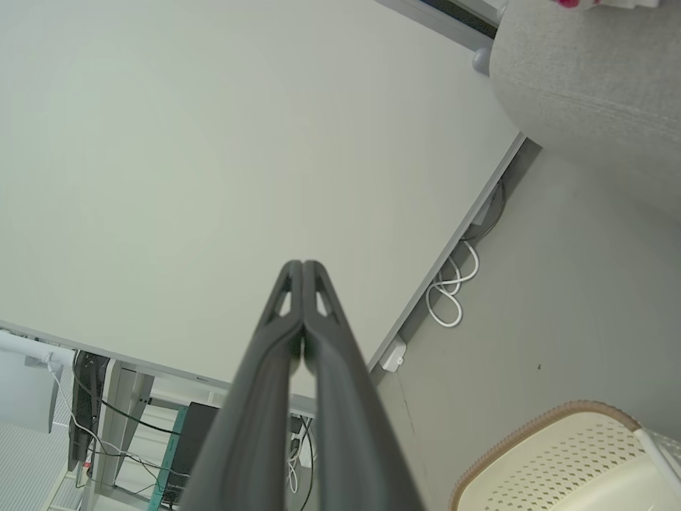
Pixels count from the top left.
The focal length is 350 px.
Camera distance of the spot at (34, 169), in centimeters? about 62.2 cm
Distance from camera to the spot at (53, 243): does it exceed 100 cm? no
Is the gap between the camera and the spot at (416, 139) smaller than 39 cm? no
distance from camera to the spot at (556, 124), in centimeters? about 31.6 cm
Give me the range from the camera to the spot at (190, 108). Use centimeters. about 61.3 cm
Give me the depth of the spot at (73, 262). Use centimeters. about 72.8 cm
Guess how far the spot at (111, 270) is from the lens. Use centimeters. about 75.1 cm
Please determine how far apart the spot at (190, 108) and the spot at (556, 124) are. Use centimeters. about 57.4 cm
